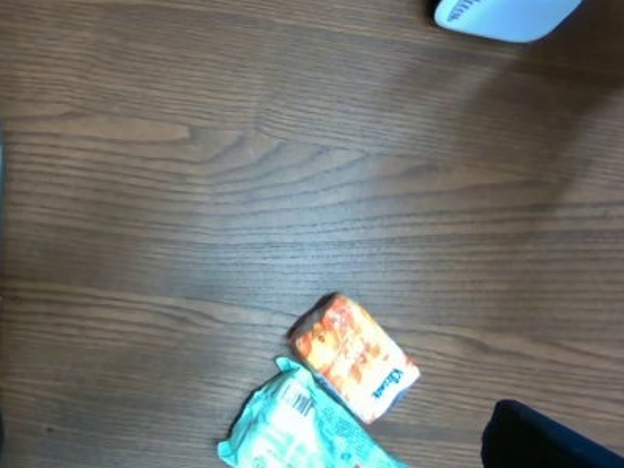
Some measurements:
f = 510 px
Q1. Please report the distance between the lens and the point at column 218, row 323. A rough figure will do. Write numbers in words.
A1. Three hundred fifty-three millimetres.

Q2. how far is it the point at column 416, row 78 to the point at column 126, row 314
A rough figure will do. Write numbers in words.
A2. Two hundred seventy-six millimetres.

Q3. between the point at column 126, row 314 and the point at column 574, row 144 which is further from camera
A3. The point at column 574, row 144.

